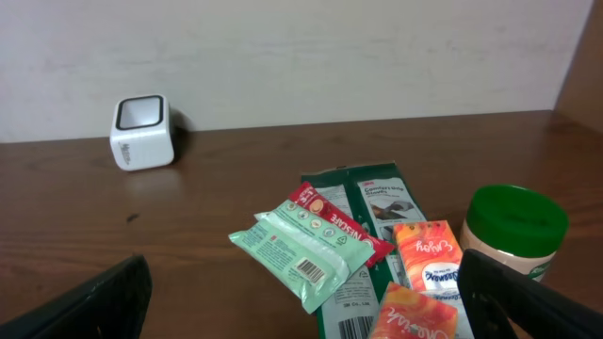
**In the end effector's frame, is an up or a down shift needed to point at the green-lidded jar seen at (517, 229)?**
down

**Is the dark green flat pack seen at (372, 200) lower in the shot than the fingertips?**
no

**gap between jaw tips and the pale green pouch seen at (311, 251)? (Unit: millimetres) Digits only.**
201

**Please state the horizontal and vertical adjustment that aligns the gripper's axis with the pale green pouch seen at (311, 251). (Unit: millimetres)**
right by 11 and down by 122

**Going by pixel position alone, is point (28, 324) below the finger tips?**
yes

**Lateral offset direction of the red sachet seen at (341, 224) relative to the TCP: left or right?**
right

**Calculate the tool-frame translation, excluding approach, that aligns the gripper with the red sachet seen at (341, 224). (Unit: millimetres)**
right by 45 and down by 122

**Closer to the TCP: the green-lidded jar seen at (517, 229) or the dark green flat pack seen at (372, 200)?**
green-lidded jar

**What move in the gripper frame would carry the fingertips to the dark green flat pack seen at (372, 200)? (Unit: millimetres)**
right by 88, down by 118 and forward by 251

